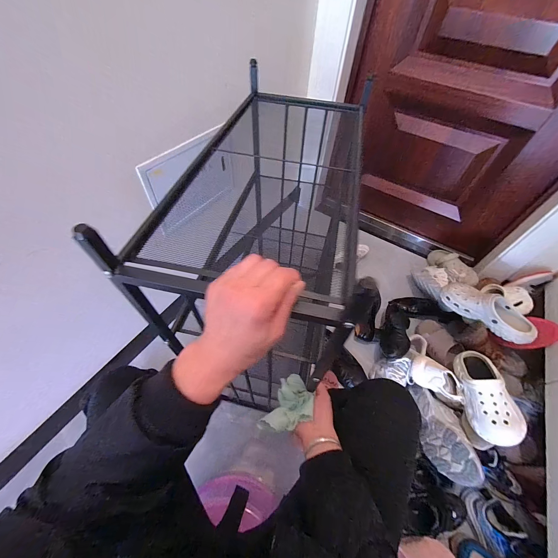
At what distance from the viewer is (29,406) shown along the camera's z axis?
58.4cm

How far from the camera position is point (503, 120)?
860mm

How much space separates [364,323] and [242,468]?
24.17 inches

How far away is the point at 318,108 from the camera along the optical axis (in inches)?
23.96

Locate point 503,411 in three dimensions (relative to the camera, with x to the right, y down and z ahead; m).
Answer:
(0.574, 0.337, 0.636)

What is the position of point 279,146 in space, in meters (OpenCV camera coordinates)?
(0.002, -0.375, 0.706)

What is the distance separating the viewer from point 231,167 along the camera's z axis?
84.2cm

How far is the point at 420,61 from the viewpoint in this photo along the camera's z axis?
868 mm

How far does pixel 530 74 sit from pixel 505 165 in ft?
0.88

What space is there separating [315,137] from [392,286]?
31.36 inches

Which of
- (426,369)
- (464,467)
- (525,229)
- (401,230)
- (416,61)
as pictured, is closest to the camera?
(464,467)

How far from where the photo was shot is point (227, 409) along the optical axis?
2.490 ft

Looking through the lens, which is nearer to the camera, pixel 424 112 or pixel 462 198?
pixel 424 112

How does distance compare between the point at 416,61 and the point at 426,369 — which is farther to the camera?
the point at 416,61

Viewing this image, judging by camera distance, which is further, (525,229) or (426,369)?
(525,229)

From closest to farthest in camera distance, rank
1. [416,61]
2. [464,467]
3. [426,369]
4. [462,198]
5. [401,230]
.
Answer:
[464,467], [426,369], [416,61], [462,198], [401,230]

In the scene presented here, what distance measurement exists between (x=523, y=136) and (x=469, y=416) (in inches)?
36.69

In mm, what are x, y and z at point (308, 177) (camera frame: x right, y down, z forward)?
(90, -310, 759)

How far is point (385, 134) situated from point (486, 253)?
0.69 meters

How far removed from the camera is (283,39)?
84.3 cm

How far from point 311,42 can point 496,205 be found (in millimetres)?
942

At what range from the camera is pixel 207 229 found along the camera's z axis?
86.1cm

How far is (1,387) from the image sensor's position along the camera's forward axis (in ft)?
1.64
